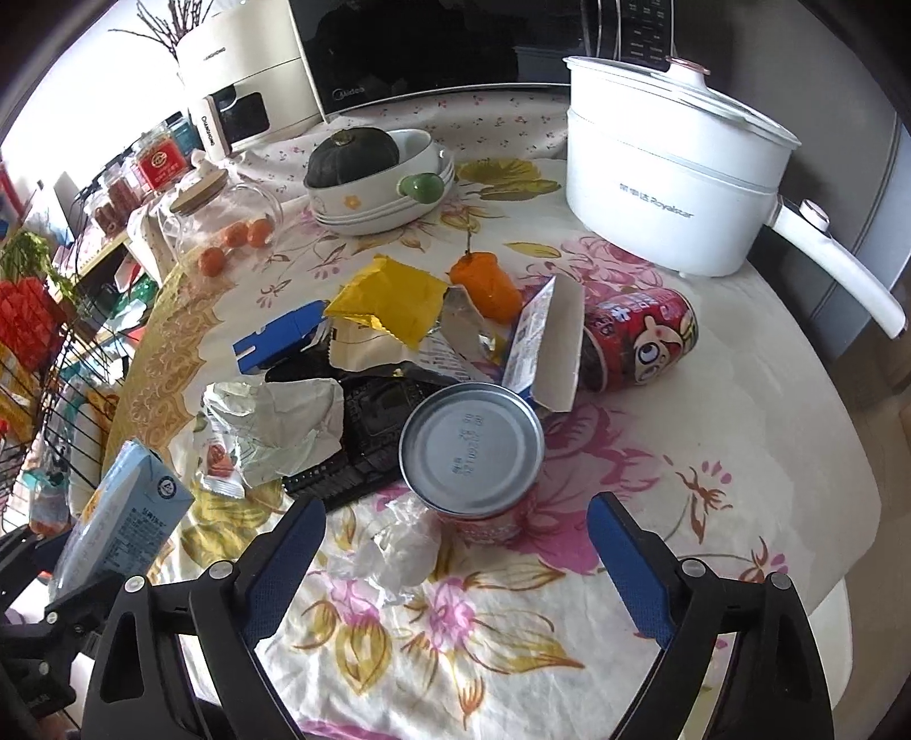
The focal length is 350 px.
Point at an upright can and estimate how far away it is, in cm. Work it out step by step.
Pixel: (472, 449)
Opposite edges: (403, 427), (537, 472)
Span in the image = √((537 - 403)² + (472 - 427)²) = 141 px
True span ≈ 5.1 cm
Distance from the camera = focal length × true span / span in the image = 350 × 5.1 / 141 = 12.7 cm
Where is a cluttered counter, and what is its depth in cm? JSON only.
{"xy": [740, 455], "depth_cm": 18.1}
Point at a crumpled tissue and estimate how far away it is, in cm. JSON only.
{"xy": [398, 552], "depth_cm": 14.7}
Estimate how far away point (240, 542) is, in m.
0.195
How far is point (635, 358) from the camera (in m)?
0.188
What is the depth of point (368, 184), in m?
0.276
